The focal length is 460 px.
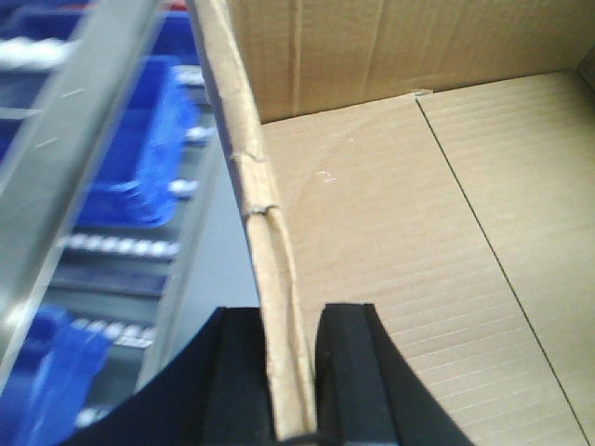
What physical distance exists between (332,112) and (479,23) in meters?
0.115

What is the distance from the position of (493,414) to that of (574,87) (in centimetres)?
26.4

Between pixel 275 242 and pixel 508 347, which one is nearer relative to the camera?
pixel 275 242

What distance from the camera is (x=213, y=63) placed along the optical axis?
11.7 cm

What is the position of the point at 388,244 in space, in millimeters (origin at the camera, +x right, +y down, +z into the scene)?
(67, 28, 302)

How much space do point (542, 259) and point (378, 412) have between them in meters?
0.275

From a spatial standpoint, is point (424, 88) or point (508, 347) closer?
point (508, 347)

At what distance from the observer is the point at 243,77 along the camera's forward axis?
0.117 m

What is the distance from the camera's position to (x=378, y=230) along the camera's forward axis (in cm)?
30.7

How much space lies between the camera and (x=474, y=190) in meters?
0.324

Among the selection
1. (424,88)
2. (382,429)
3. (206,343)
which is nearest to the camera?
(382,429)

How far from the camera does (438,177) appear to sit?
1.081ft

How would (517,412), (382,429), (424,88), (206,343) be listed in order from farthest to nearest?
(424,88), (517,412), (206,343), (382,429)

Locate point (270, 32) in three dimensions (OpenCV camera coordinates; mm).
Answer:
(-10, -98, 263)

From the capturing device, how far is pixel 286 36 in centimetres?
27.0

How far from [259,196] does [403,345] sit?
209 millimetres

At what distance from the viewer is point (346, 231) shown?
30.5cm

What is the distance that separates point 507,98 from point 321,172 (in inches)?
6.54

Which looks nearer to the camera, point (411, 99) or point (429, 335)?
point (429, 335)

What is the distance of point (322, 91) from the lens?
32.9 cm

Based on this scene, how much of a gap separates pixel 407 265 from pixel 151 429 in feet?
0.824

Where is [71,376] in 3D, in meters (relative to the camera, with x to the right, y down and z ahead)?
(-0.378, 0.304, 0.807)

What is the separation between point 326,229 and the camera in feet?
1.001
